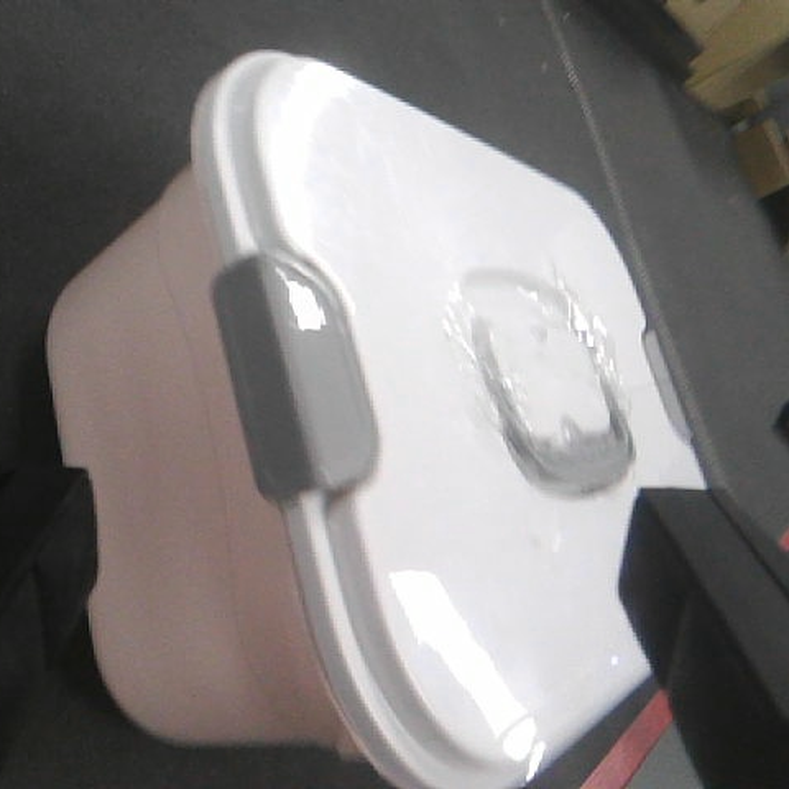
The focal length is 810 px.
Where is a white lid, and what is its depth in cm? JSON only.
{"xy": [474, 636], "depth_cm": 22.1}
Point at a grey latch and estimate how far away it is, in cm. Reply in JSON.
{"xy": [306, 411], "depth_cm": 20.6}
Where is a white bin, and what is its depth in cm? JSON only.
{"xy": [456, 431], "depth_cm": 24.8}
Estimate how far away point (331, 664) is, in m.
0.201
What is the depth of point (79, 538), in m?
0.115
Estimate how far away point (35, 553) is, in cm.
9.8
